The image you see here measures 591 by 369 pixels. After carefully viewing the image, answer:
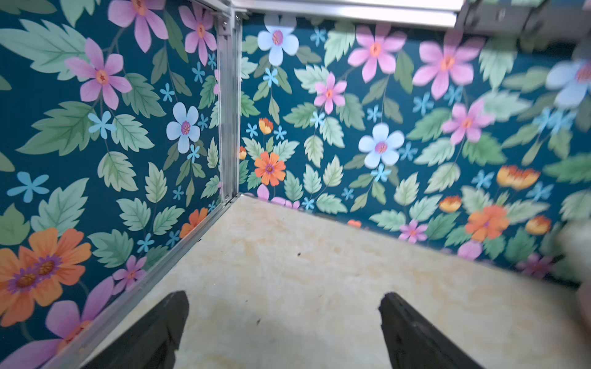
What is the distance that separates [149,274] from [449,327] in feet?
1.556

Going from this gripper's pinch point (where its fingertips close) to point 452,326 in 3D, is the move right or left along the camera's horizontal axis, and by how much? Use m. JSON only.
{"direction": "right", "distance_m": 0.250}

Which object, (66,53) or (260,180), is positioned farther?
(260,180)

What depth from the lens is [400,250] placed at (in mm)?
450

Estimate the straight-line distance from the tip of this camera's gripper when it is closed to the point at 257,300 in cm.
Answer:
24.4

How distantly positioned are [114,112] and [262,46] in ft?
0.921

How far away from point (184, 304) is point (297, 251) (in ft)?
1.079

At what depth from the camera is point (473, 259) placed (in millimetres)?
456

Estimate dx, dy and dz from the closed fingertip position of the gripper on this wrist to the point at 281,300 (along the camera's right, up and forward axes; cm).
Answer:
(-0.8, -11.3, 21.6)

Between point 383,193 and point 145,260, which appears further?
point 383,193

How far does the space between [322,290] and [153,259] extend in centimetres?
29.9

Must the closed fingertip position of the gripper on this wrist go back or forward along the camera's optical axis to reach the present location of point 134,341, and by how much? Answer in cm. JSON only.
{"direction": "back", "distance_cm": 3.4}

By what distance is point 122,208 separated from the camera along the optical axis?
30.7cm

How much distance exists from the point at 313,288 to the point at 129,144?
1.136 feet

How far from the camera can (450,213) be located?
1.452 ft

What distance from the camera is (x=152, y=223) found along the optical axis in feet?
1.182

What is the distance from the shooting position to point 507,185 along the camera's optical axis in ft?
1.300

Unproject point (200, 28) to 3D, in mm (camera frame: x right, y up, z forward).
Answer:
(-152, 261, 365)

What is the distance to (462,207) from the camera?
432mm

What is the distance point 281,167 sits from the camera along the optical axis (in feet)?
1.667

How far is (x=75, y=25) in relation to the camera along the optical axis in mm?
214

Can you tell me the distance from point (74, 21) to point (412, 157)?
0.533m

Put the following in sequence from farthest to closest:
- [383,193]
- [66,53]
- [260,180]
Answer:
[260,180] → [383,193] → [66,53]

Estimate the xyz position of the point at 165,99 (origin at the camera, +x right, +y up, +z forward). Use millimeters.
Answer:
(-196, 131, 335)

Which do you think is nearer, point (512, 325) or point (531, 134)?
point (512, 325)

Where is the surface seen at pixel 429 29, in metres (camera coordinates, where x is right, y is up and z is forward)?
(0.233, 0.237, 0.334)

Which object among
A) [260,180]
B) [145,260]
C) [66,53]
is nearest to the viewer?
[66,53]
